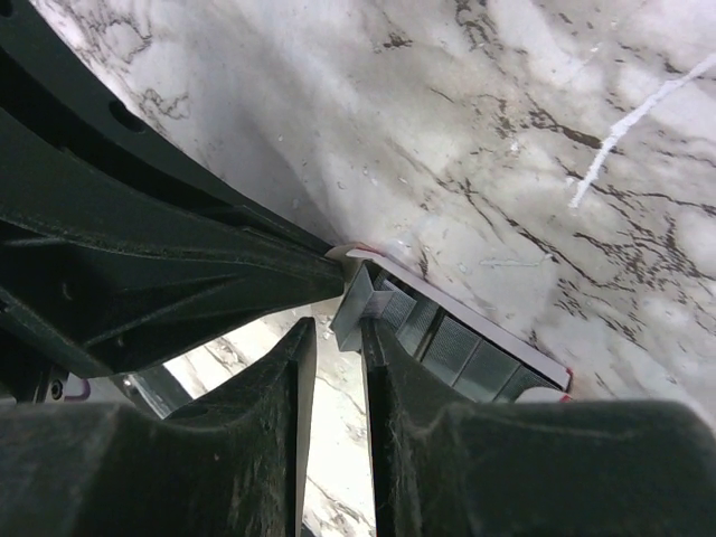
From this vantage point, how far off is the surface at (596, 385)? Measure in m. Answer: roughly 0.124 metres
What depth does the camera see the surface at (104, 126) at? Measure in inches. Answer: roughly 4.0 inches
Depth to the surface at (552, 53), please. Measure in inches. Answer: roughly 3.6 inches
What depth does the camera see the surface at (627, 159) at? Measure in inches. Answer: roughly 3.7 inches
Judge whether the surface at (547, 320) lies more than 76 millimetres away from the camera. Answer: yes
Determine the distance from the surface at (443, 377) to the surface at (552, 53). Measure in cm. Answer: roughly 10.2 centimetres
